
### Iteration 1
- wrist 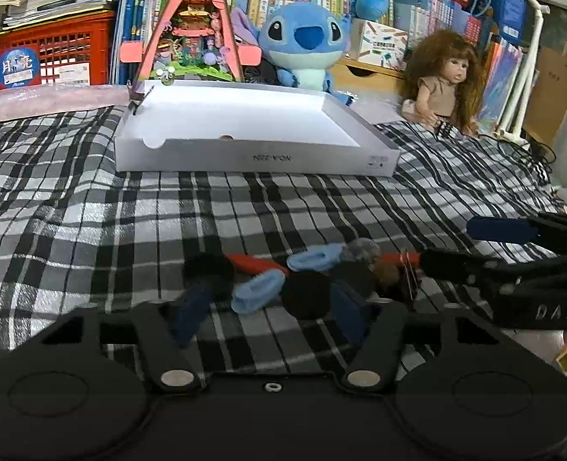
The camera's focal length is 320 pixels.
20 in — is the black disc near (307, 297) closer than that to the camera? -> Yes
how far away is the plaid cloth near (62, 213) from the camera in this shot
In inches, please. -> 8.0
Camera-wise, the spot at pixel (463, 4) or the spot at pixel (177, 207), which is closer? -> spot at pixel (177, 207)
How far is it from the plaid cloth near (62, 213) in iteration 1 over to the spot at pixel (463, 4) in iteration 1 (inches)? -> 36.8

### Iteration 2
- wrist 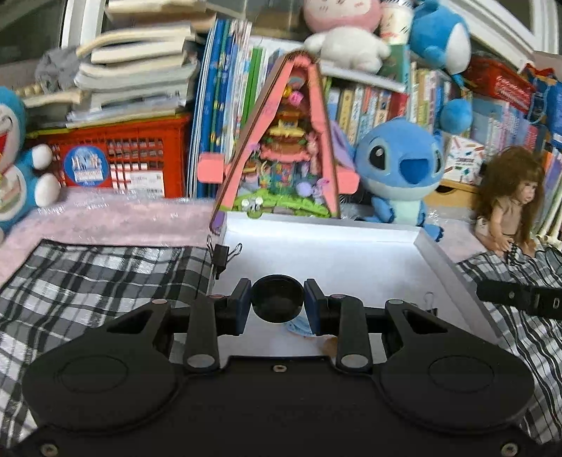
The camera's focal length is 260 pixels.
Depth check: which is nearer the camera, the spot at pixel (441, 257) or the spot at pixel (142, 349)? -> spot at pixel (142, 349)
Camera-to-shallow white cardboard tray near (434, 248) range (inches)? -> 13.2

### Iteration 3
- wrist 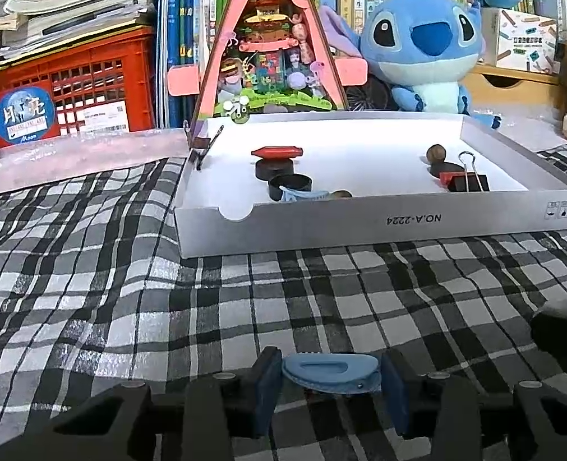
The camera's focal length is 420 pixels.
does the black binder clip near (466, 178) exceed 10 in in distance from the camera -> Yes

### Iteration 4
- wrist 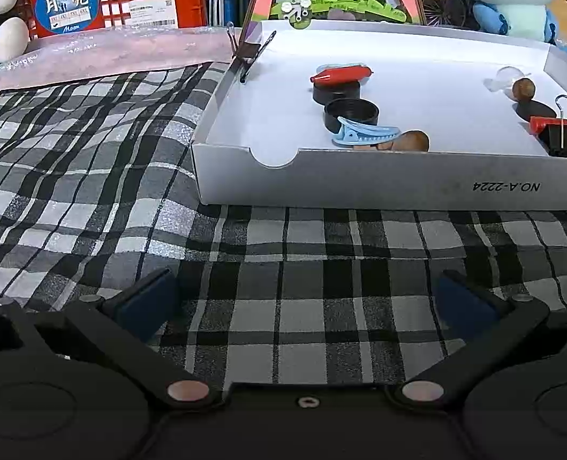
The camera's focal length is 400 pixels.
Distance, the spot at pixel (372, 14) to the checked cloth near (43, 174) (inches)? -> 12.1
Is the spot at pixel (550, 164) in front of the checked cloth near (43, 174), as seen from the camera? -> Yes
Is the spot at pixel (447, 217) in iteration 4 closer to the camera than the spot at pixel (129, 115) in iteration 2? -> Yes
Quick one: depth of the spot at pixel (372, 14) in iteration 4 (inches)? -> 12.8
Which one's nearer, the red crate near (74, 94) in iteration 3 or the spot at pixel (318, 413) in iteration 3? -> spot at pixel (318, 413) in iteration 3
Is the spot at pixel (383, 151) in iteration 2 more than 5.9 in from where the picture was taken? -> Yes
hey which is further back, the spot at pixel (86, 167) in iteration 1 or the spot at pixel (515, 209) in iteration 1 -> spot at pixel (515, 209) in iteration 1
